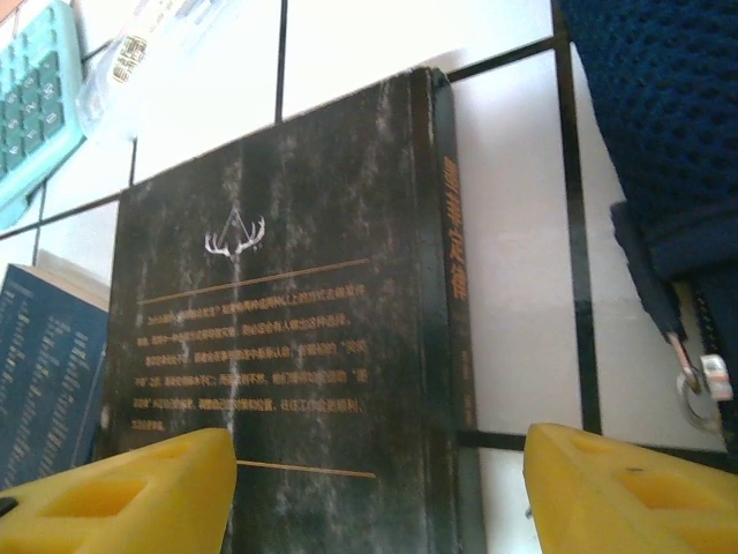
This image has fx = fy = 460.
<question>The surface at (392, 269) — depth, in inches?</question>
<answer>4.5 in</answer>
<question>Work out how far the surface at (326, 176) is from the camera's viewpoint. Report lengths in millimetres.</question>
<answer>130 mm</answer>
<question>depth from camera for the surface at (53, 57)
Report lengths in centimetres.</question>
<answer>26.5 cm</answer>
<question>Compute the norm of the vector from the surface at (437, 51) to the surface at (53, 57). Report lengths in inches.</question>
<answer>9.9 in</answer>
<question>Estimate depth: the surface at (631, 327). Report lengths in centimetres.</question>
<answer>9.7 cm</answer>
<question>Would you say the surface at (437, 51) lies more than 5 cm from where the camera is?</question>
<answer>yes</answer>
